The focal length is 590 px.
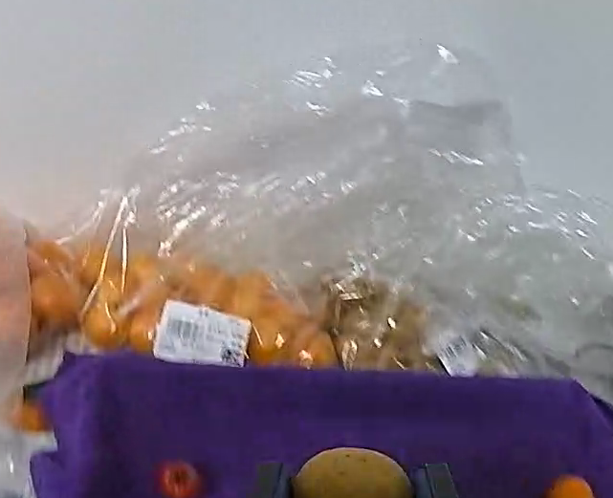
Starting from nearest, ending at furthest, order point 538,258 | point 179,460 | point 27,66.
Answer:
point 179,460 < point 27,66 < point 538,258

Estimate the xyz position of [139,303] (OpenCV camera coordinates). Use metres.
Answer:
(-0.109, 0.033, 0.369)

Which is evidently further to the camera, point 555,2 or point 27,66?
point 555,2

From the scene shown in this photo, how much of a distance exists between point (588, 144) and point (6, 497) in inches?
19.54

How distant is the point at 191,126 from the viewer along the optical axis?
378 millimetres

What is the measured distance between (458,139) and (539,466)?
0.246 metres

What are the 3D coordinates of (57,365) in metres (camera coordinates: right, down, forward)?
(-0.161, 0.070, 0.348)

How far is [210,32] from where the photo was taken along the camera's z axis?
1.183 feet

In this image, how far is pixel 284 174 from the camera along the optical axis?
0.403 meters

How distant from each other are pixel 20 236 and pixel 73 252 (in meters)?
0.039

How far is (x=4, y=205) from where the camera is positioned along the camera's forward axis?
1.288 ft

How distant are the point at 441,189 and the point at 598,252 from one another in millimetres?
157

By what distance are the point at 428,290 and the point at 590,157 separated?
20.0 cm

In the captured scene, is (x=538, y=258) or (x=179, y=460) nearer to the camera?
(x=179, y=460)

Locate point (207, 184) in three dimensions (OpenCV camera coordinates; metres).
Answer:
(-0.067, -0.044, 0.390)

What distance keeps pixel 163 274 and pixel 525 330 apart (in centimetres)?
28.4

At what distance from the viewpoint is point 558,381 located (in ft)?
1.262

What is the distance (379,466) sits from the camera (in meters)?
0.112

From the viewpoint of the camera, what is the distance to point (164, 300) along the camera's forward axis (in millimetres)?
372

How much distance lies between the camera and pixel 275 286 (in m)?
0.409

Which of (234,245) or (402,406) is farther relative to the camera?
(234,245)

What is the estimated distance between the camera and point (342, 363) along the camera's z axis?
39.5 cm

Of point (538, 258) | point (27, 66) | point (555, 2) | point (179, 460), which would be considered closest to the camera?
point (179, 460)
